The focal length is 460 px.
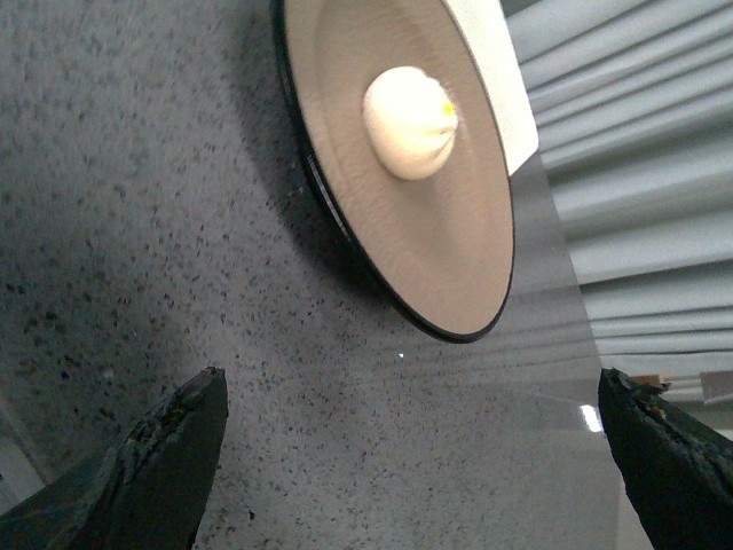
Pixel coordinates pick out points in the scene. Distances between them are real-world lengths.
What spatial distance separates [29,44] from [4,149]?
37 mm

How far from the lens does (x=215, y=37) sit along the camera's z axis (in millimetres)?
198

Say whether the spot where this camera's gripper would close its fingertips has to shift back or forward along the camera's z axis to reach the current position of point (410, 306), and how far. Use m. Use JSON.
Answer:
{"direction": "forward", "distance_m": 0.086}

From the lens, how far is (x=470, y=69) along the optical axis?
12.04 inches

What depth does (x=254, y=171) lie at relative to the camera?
0.661 ft

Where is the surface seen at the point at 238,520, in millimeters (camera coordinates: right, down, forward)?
(-46, 86, 163)

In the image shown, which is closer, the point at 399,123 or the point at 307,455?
the point at 307,455

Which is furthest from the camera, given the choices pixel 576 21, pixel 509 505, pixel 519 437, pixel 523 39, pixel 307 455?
pixel 523 39

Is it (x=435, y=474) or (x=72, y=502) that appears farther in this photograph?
(x=435, y=474)

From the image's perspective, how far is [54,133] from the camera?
0.453ft

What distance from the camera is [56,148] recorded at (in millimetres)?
138

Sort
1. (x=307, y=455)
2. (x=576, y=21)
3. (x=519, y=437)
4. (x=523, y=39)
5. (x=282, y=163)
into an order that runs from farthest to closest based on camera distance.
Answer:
(x=523, y=39), (x=576, y=21), (x=519, y=437), (x=282, y=163), (x=307, y=455)

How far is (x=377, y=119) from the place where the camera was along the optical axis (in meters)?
0.229

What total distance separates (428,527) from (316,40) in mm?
258

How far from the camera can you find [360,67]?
0.245m

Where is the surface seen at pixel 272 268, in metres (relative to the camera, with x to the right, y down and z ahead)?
(-0.041, -0.005, 0.199)

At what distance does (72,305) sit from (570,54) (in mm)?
645

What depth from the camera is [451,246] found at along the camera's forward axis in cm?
28.1

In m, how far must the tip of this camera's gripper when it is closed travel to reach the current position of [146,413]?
0.092

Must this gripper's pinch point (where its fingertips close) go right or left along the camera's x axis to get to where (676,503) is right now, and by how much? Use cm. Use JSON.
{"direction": "right", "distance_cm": 4.5}

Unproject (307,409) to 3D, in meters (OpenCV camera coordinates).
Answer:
(-0.026, 0.057, 0.200)

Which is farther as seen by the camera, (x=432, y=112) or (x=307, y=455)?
(x=432, y=112)

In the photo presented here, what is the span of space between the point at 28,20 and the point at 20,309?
89 mm

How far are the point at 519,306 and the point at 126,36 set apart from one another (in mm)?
396

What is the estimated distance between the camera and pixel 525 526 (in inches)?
14.50

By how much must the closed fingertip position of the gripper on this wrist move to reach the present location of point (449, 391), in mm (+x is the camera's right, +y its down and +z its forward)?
(48, 52, 207)

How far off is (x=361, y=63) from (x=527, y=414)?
33.3cm
